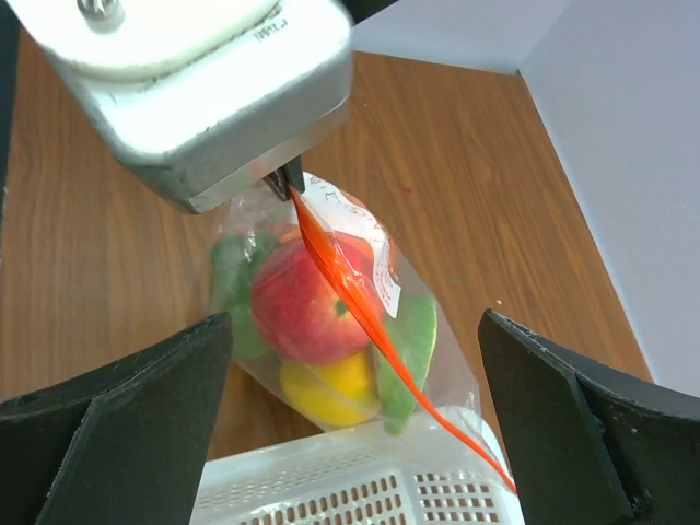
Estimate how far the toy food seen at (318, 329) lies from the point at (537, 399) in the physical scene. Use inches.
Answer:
5.8 in
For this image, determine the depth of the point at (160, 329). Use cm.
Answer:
37.5 cm
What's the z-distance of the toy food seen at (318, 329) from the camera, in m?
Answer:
0.235 m
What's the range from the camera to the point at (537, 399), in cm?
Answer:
10.3 cm
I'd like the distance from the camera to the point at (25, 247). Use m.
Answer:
0.363 m
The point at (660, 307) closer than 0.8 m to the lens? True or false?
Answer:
true
